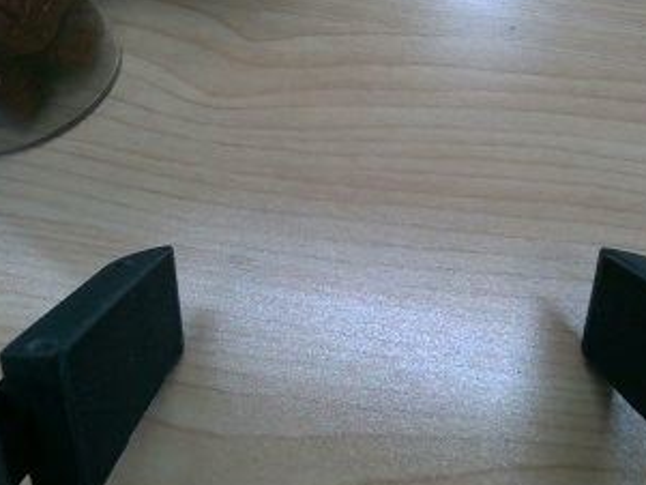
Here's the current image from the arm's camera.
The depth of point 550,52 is 16.1 cm.
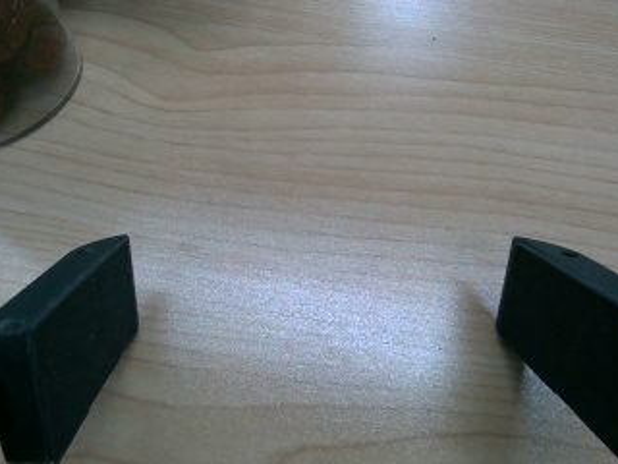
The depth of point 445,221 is 13.2 cm.
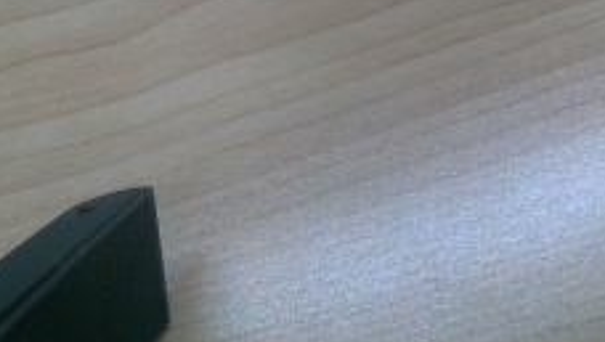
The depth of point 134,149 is 15.0 cm.
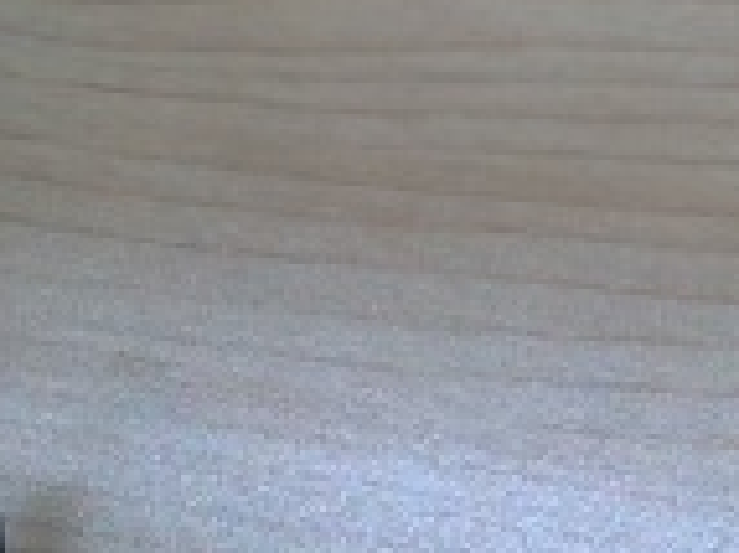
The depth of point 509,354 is 12.5 cm.
